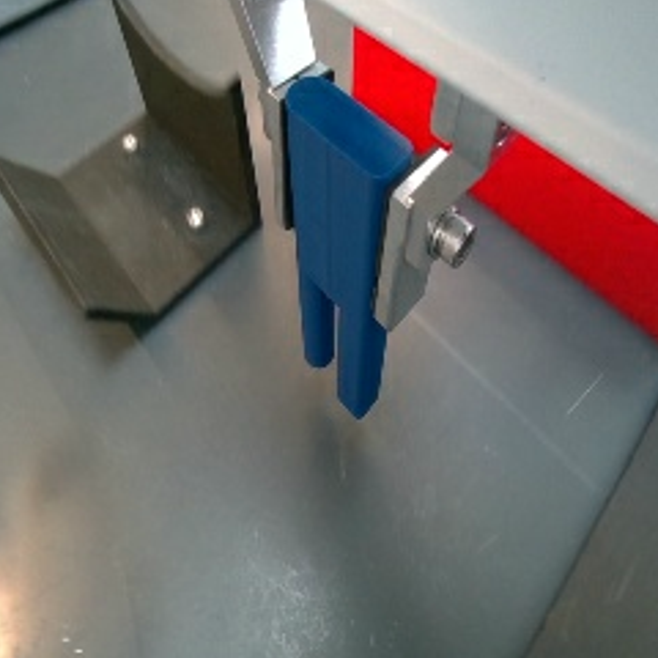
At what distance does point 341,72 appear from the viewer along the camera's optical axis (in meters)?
0.331

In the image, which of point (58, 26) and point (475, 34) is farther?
point (58, 26)

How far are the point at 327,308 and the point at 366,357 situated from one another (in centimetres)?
2.7

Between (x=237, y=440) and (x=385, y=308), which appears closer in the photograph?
(x=385, y=308)

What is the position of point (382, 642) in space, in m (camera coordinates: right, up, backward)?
(0.021, -0.094, -0.170)

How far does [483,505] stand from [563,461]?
0.042m

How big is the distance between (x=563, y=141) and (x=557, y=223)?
0.637ft

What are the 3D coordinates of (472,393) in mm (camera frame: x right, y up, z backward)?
(72, -24, -215)

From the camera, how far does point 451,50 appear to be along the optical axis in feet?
0.243

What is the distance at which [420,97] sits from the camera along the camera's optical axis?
26.5 centimetres

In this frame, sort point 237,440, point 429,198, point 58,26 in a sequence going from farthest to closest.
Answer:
1. point 58,26
2. point 237,440
3. point 429,198

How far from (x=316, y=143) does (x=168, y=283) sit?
0.148 m

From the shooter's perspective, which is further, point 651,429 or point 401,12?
point 651,429

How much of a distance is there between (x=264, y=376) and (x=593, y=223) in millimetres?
179

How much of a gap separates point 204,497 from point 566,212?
214mm

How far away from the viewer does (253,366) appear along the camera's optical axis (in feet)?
0.733

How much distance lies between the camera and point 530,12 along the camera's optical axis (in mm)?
63

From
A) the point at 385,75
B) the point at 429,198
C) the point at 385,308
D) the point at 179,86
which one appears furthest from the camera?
the point at 385,75

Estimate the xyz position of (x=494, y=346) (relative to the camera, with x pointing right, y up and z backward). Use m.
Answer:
(0.087, -0.007, -0.227)

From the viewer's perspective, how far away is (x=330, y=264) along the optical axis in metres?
0.140

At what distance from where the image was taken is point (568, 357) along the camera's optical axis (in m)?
0.223

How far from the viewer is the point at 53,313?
23.9cm

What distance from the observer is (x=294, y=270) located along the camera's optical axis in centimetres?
25.0
